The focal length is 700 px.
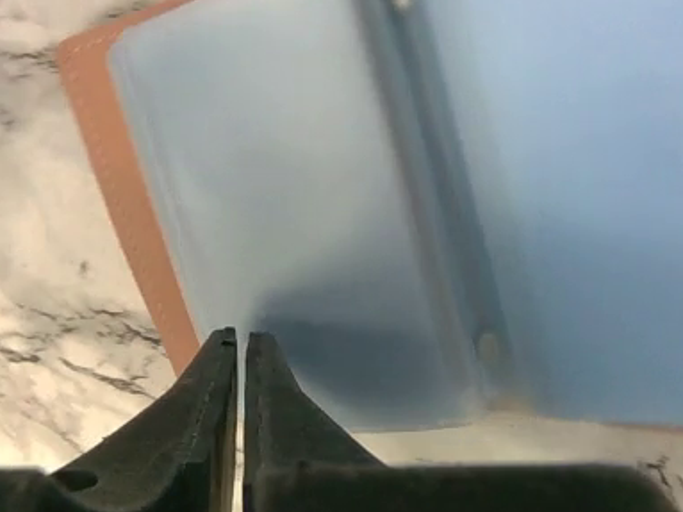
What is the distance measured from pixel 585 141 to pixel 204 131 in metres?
0.076

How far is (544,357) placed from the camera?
5.62 inches

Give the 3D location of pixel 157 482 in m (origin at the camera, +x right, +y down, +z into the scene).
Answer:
(-0.020, 0.024, 0.072)

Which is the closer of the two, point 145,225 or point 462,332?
point 462,332

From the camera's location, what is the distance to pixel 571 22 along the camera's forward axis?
4.57 inches

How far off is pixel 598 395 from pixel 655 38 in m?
0.067

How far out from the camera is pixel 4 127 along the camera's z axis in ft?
0.631

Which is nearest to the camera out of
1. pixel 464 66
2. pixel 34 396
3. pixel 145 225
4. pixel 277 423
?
pixel 277 423

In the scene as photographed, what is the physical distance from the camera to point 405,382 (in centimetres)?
15.2

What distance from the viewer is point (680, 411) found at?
0.440ft

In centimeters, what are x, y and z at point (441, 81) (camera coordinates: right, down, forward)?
(1.8, -3.2, 13.1)

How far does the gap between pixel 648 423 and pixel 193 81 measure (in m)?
0.113

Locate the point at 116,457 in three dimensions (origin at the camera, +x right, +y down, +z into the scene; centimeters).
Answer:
(-2.7, 2.4, 8.0)

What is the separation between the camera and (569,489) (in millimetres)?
34

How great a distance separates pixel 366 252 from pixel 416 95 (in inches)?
1.28

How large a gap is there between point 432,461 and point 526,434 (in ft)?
0.087

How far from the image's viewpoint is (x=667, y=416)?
13.6 cm

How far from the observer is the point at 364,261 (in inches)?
5.71

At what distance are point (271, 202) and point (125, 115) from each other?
1.68 inches

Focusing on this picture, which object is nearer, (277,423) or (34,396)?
(277,423)

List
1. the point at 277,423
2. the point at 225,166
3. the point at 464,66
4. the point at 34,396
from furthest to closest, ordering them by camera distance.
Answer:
the point at 34,396 > the point at 225,166 > the point at 464,66 > the point at 277,423

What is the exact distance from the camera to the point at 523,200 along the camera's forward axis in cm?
13.2
